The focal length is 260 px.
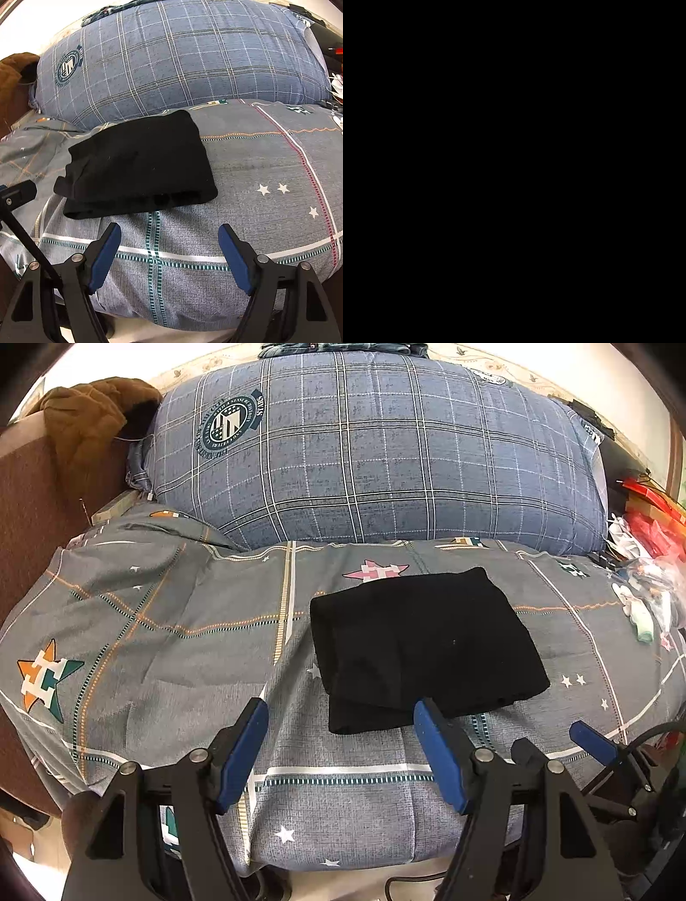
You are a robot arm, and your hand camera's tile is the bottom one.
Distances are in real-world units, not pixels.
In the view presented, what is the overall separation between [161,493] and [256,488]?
23.5 cm

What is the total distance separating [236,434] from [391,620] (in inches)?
19.05

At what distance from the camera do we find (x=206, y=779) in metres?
0.063

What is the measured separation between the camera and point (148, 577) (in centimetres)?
30.4

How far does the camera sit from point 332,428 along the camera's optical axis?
0.387 metres

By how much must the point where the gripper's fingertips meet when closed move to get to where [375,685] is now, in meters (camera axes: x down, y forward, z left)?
(0.002, 0.050, -0.023)

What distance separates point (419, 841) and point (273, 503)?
54.4cm

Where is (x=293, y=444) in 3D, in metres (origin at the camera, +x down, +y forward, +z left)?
(-0.354, 0.399, 0.093)

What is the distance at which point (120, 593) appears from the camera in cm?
26.1

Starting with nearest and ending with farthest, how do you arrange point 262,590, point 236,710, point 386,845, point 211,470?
point 386,845
point 236,710
point 262,590
point 211,470

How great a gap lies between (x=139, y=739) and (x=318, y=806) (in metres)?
0.198

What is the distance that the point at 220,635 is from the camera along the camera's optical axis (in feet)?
1.009

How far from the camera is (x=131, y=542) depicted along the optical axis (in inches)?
12.66

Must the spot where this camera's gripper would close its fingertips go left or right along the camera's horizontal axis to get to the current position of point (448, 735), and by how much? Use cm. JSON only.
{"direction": "right", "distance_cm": 3.8}

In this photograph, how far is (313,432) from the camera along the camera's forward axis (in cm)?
38.9

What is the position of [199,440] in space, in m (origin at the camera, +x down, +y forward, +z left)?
(-0.397, 0.376, 0.295)

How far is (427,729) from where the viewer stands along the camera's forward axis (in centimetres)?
9.4

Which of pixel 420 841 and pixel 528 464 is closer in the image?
pixel 420 841

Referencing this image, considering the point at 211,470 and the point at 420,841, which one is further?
the point at 211,470

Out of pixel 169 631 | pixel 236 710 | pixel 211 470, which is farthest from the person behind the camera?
pixel 211 470

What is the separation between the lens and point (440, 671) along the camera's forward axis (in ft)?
0.589

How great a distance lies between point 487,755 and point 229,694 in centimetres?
23.8

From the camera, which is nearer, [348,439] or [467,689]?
[467,689]

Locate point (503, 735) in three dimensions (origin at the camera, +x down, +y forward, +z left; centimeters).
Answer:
(9.6, 19.9, -15.1)

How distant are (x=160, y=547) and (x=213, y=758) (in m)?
0.404

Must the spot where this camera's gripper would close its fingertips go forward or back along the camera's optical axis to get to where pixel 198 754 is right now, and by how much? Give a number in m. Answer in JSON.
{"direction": "back", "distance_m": 0.060}

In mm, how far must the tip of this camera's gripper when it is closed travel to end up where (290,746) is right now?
100
